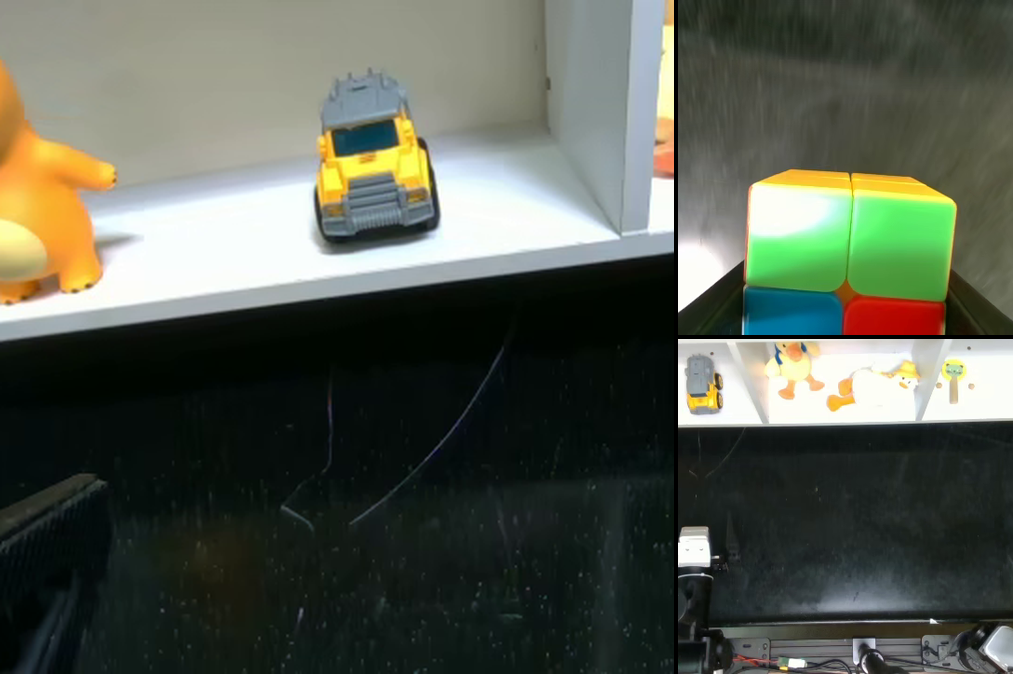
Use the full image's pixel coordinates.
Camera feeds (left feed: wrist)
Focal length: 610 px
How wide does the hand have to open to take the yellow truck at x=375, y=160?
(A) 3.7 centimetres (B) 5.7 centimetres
B
